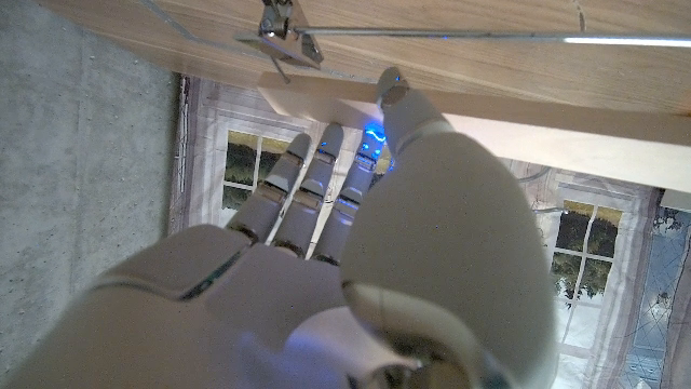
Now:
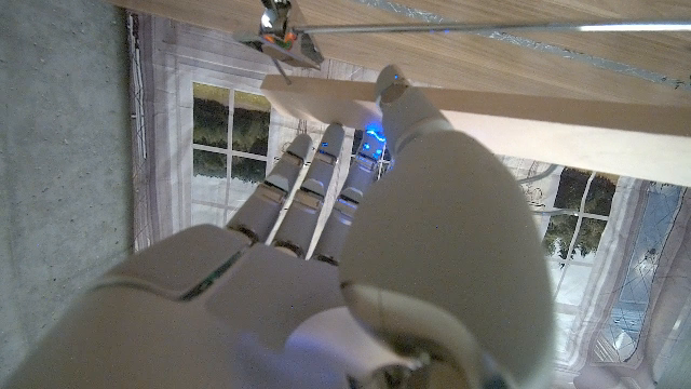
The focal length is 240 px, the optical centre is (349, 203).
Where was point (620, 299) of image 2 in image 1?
[634, 345]
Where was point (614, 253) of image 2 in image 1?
[623, 295]
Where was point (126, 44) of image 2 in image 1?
[178, 100]
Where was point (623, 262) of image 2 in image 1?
[633, 304]
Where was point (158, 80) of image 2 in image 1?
[200, 128]
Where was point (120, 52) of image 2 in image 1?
[171, 105]
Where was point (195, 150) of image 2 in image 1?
[225, 187]
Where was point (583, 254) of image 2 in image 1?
[590, 295]
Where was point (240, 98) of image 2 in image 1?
[266, 144]
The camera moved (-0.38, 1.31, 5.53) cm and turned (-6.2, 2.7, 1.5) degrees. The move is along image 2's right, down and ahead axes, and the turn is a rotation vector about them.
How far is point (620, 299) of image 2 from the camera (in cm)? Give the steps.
Same point in image 1: (634, 345)
Lens distortion: small, but non-square pixels can throw off triangulation
Depth: about 67.8 cm
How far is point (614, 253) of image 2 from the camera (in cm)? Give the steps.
Same point in image 1: (623, 295)
Lens distortion: small
Corrected for the turn = (623, 295) rotated by (6.2, -2.7, -1.5) degrees = (592, 256)
Disparity in x = 592 - 614 = -22 px
Pixels from centre = 592 - 349 = 243 px
Depth = (focal length * move right - pixels from centre * move ahead) / disparity = (240 * (-0.38) - 243 * 5.53) / (-22) = (-91.2 - 1343.79) / (-22) = -1434.99 / (-22) = 65.2 cm
